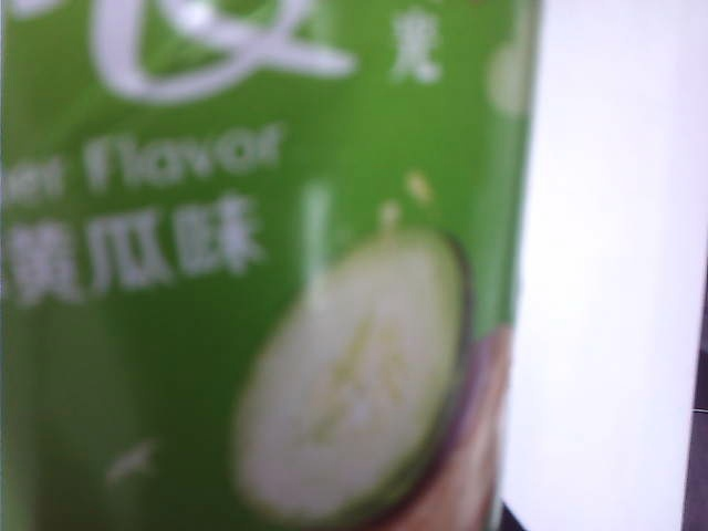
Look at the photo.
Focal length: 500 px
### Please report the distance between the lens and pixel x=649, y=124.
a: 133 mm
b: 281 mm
b

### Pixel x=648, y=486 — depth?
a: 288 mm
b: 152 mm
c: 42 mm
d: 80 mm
a

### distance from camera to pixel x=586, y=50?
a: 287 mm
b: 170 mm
a

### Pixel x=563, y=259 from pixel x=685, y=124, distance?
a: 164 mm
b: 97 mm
b

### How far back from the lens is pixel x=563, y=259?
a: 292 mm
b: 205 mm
a

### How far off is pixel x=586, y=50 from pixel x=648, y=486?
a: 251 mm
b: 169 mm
a

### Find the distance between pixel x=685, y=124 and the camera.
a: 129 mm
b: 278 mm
b

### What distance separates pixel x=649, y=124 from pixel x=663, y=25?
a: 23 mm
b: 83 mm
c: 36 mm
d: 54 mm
d

